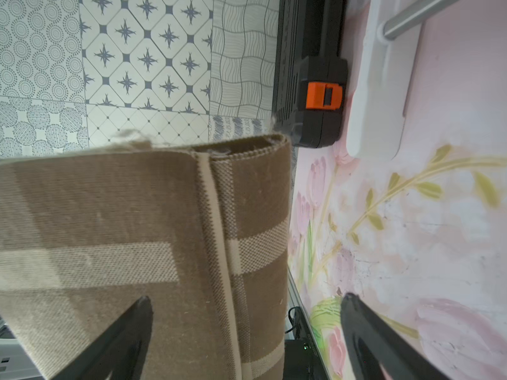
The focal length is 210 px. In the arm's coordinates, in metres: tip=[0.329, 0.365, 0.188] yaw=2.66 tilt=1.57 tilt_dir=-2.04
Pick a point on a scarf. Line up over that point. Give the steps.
Scarf: at (107, 213)
Going straight down, the gripper lands: right of the picture
Error right in the picture: about 0.010 m (measured parallel to the ground, though from here the point appears left of the landing spot)
Error up in the picture: about 0.042 m
Picture right, in the arm's axes = (cos(yaw), sin(yaw)) = (cos(2.66), sin(2.66)) = (-0.886, 0.463)
Picture up, in the arm's axes = (-sin(yaw), cos(yaw)) = (-0.463, -0.886)
Move = error right * picture right + error up * picture up = 0.010 * (-0.886, 0.463) + 0.042 * (-0.463, -0.886) = (-0.028, -0.033) m
Goal = tip + move = (0.329, 0.365) + (-0.028, -0.033) = (0.301, 0.332) m
Length of the move = sqrt((-0.028)^2 + (-0.033)^2) = 0.043 m
Lined up before the move (within 0.02 m)? 0.043 >= 0.02, so no
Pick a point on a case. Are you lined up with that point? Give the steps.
Case: at (312, 82)
Going straight down, the gripper lands: right of the picture
Error right in the picture: about 0.085 m (measured parallel to the ground, though from here the point appears left of the landing spot)
Error up in the picture: about 0.310 m
Picture right, in the arm's axes = (cos(yaw), sin(yaw)) = (cos(2.66), sin(2.66)) = (-0.886, 0.463)
Picture up, in the arm's axes = (-sin(yaw), cos(yaw)) = (-0.463, -0.886)
Move = error right * picture right + error up * picture up = 0.085 * (-0.886, 0.463) + 0.310 * (-0.463, -0.886) = (-0.219, -0.235) m
Goal = tip + move = (0.329, 0.365) + (-0.219, -0.235) = (0.110, 0.130) m
Length of the move = sqrt((-0.219)^2 + (-0.235)^2) = 0.321 m
Lined up (within 0.02 m)? 0.321 >= 0.02, so no
